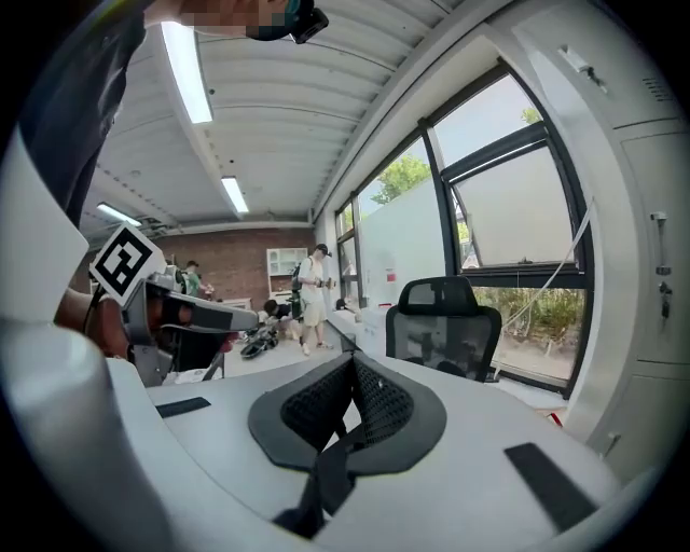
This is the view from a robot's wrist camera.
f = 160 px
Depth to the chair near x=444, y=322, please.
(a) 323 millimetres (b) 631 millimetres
(b) 631 millimetres
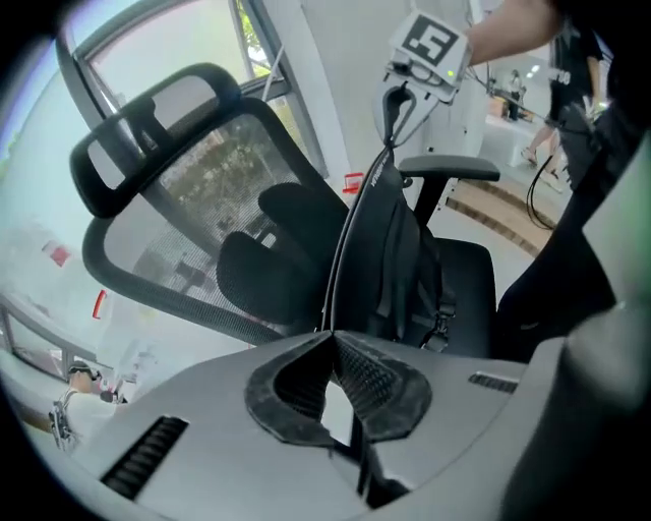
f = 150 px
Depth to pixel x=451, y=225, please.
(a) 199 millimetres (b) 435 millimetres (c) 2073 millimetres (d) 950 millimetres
(d) 950 millimetres
